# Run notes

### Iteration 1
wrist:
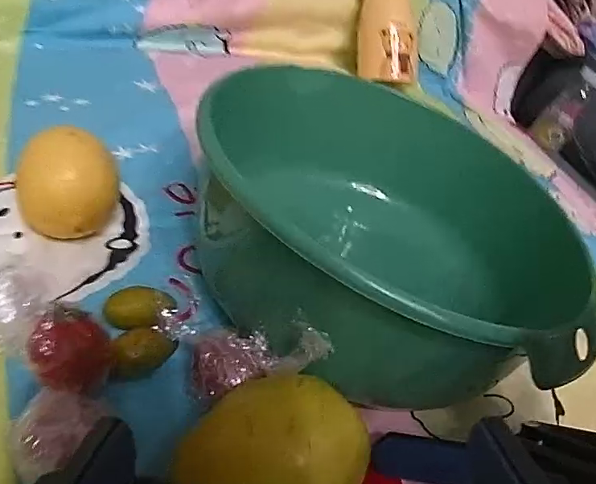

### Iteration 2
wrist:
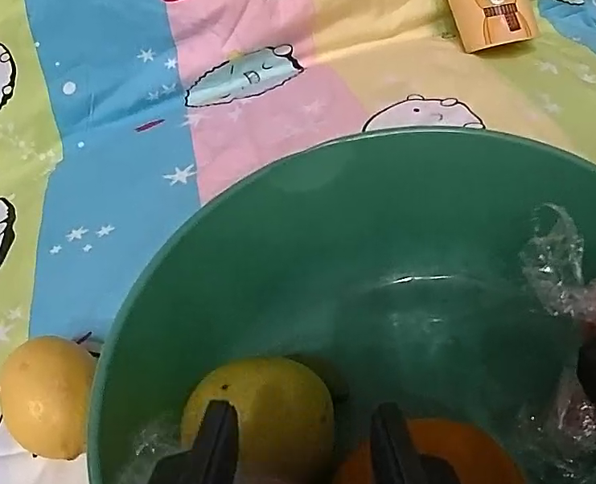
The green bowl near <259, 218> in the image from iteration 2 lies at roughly 193 mm from the camera.
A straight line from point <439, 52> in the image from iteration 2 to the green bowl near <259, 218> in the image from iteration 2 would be 285 mm long.
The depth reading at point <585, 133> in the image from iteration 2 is 296 mm.
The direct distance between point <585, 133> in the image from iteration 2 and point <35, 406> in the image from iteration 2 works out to 362 mm.
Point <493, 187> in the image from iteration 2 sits 190 mm from the camera.
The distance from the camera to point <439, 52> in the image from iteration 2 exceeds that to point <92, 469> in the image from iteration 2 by 269 mm.
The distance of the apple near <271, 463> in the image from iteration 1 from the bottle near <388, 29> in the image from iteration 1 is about 495 mm.
